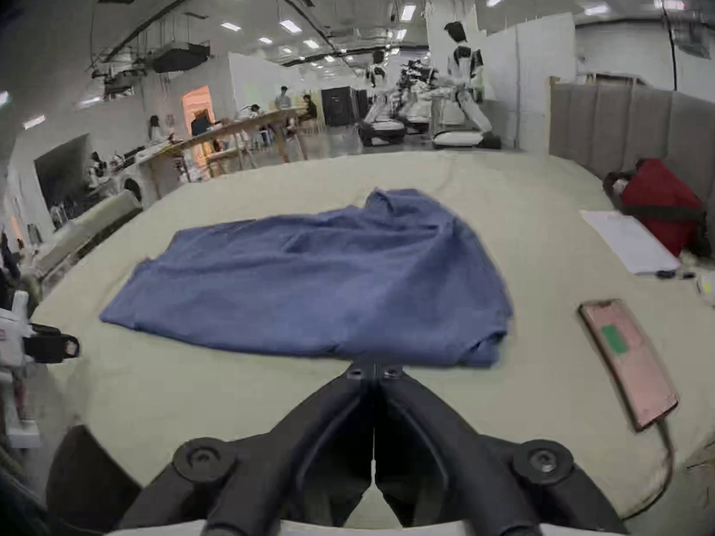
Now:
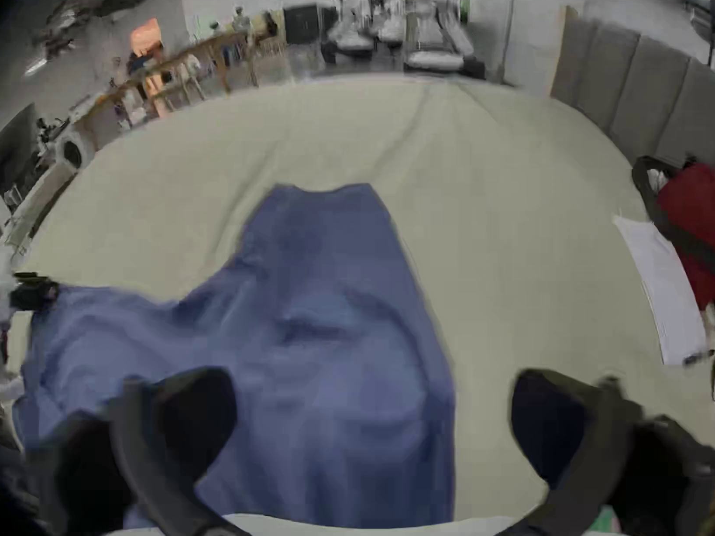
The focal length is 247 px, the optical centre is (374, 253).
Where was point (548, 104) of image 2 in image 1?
[547, 159]
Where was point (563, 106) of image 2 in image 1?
[558, 159]
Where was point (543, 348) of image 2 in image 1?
[528, 249]
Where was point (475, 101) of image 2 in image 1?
[487, 162]
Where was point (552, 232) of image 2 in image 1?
[530, 214]
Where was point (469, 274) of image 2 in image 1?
[485, 227]
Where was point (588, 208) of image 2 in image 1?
[557, 205]
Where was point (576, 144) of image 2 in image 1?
[556, 177]
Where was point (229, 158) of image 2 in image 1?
[335, 191]
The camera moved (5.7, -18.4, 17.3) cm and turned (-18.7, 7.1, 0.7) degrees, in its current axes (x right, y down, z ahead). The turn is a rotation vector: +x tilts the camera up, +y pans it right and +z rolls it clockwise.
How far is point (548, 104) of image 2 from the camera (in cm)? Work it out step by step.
Match in image 1: (547, 159)
Lens distortion: too large to triangulate
Depth by eye ≈ 47.0 cm
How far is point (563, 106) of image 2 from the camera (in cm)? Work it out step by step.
Match in image 1: (558, 159)
Lens distortion: too large to triangulate
Depth by eye ≈ 46.7 cm
